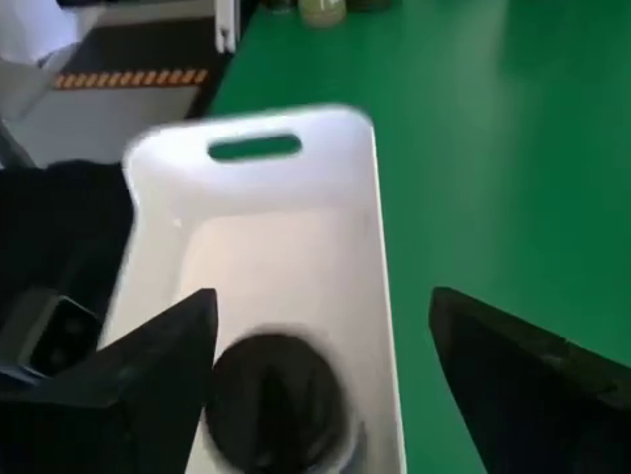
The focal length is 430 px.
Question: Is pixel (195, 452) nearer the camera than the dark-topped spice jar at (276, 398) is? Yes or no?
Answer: no

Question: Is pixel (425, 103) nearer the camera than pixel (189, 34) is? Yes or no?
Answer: yes

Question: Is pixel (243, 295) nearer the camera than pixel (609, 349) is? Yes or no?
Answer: no

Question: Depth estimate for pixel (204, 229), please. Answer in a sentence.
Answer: It's 11.6 in away.

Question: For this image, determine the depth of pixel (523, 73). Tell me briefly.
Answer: 13.3 in.

